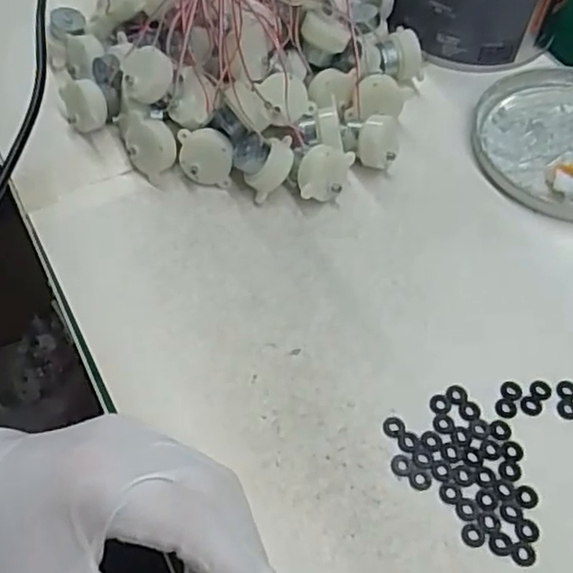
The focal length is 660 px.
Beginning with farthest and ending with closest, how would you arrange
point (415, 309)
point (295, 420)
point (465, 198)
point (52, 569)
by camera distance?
point (465, 198), point (415, 309), point (295, 420), point (52, 569)

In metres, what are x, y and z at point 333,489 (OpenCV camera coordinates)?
(0.022, 0.095, 0.306)

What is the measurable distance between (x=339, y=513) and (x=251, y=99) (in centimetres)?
23.7

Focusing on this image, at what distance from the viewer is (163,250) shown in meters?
0.383

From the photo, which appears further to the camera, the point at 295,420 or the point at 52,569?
the point at 295,420

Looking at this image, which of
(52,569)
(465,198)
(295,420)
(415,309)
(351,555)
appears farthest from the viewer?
(465,198)

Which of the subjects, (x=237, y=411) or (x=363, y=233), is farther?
(x=363, y=233)

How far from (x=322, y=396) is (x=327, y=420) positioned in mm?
13

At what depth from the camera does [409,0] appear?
47.0 centimetres

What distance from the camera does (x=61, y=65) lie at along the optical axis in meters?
0.464

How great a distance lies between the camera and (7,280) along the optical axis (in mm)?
997

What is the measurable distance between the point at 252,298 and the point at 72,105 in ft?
0.598

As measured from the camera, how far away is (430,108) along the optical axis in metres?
0.449

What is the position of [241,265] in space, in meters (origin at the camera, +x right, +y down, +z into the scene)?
(-0.026, -0.012, 0.379)

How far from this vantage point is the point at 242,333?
354mm

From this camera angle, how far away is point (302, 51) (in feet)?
1.420

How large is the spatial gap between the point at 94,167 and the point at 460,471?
28.4 cm

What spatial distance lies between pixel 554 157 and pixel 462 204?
75 millimetres

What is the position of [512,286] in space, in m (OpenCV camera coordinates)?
(0.127, 0.000, 0.376)

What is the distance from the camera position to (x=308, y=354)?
0.347 m

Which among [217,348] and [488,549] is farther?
[217,348]

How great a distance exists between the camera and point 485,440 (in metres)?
0.323

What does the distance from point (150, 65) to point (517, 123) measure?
243mm
